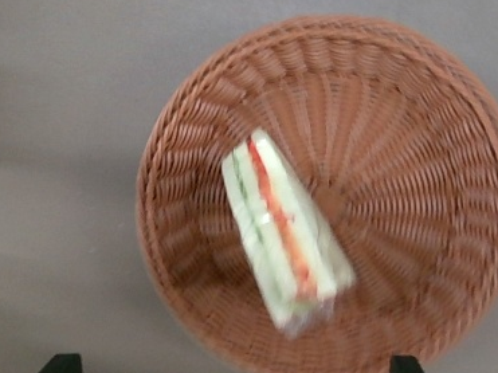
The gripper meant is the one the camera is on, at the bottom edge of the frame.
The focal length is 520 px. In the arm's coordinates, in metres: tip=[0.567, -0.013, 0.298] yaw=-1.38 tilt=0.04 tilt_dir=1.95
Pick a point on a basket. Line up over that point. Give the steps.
Basket: at (436, 189)
Going straight down, the gripper lands at: (270, 220)
Error right in the image ~ 0.134 m
Error up in the image ~ 0.009 m
Image right, in the arm's axes = (cos(yaw), sin(yaw)) = (cos(-1.38), sin(-1.38)) = (0.190, -0.982)
Image up, in the arm's axes = (-sin(yaw), cos(yaw)) = (0.982, 0.190)
Move = error right * image right + error up * image up = 0.134 * (0.190, -0.982) + 0.009 * (0.982, 0.190) = (0.034, -0.130) m
New position = tip + move = (0.567, -0.013) + (0.034, -0.130) = (0.601, -0.143) m
Length of the move = sqrt(0.034**2 + (-0.130)**2) = 0.134 m
Lined up already (within 0.02 m)? 0.134 >= 0.02, so no
